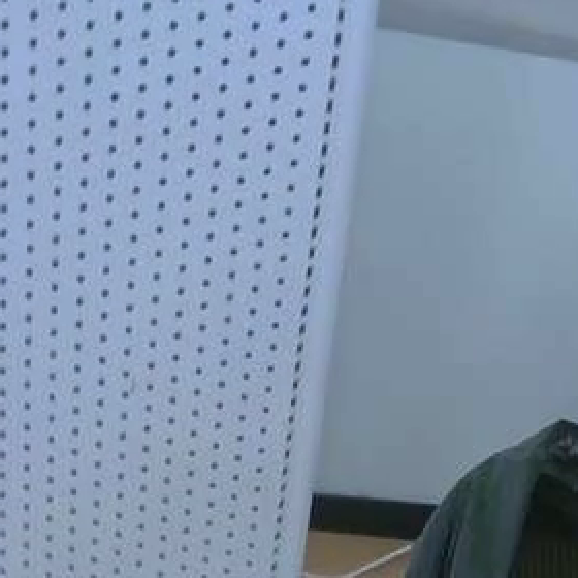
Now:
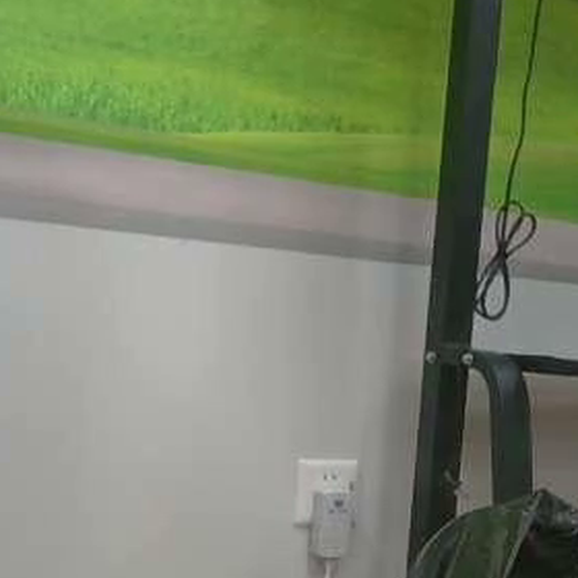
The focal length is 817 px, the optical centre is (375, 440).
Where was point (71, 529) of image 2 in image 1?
[461, 310]
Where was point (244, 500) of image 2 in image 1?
out of view
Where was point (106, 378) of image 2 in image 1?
[508, 186]
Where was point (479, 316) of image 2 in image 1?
out of view
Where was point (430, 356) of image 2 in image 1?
out of view
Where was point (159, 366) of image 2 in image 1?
[553, 179]
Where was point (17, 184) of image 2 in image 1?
[464, 9]
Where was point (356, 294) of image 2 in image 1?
out of view
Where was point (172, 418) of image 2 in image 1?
[556, 226]
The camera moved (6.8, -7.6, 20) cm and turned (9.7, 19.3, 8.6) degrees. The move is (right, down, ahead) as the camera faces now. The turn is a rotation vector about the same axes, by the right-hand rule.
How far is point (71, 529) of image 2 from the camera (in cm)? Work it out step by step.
In image 1: (461, 310)
Lens distortion: small
Corrected for the turn = (461, 310) rotated by (-9.7, -19.3, -8.6) degrees = (173, 458)
Parallax in x = 173 - 71 = 102 px
Pixels from centre = 173 - 375 = -202 px
Depth = (focal length * move right - pixels from centre * move ahead) / parallax = (817 * 6.8 - (-202) * 20) / 102 = (5555.6 - (-4040)) / 102 = 9595.6 / 102 = 94.1 cm
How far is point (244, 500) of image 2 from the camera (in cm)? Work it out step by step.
In image 1: out of view, so can't triangulate
Depth ≈ 101.2 cm
